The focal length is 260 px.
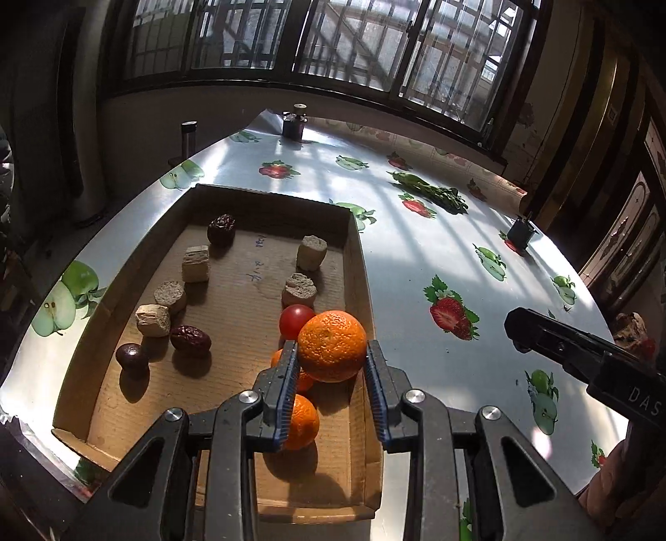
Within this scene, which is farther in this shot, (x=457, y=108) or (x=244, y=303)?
(x=457, y=108)

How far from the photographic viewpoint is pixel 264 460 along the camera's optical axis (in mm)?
127

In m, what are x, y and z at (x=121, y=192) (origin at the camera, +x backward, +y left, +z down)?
(-1.348, 1.573, -0.663)

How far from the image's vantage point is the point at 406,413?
0.077 metres

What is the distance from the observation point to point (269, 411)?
7.6cm

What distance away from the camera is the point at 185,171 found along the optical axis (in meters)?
0.320

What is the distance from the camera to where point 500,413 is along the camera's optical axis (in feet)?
0.207

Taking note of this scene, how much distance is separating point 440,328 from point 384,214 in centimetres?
20.8

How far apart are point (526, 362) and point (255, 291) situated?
1.058ft

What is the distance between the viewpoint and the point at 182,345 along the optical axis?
6.02 inches

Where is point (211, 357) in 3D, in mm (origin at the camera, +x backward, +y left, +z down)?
(-167, 88, 56)

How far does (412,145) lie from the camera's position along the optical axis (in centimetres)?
63.4

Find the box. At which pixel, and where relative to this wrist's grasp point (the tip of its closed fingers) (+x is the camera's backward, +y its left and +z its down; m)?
(358, 258), offset (-0.111, -0.026, -0.056)

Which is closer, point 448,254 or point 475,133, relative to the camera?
point 448,254

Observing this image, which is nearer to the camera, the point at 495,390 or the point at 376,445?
the point at 376,445

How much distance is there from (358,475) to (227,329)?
0.468ft

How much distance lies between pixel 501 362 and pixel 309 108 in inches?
51.52

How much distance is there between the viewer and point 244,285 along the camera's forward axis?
221mm
